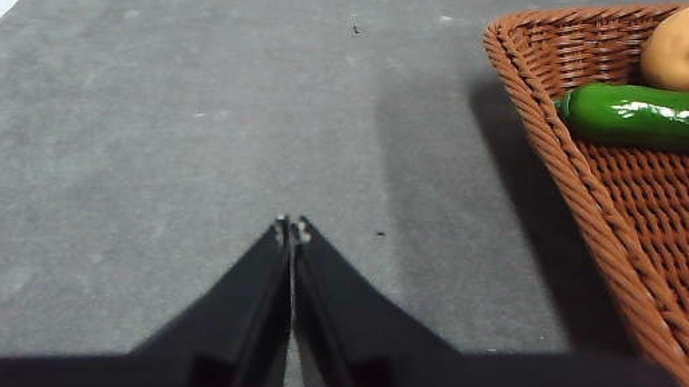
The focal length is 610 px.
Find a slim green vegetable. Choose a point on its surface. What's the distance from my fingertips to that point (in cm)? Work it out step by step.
Where the fingertips would meet: at (291, 237), depth ≈ 13.3 cm
Slim green vegetable: at (637, 118), depth ≈ 31.2 cm
Forward = object depth - fingertip depth = 31.2 - 13.3 = 17.9 cm
Right of the fingertips ≈ 17.6 cm
Down from the fingertips ≈ -2.5 cm
Total distance = sqrt(forward^2 + right^2 + down^2) = sqrt(17.9^2 + 17.6^2 + (-2.5)^2) = 25.2 cm
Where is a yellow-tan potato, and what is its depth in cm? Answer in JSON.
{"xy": [680, 48], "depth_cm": 31.4}
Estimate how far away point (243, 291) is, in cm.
9.6
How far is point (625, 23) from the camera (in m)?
0.355
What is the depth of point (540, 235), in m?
0.294
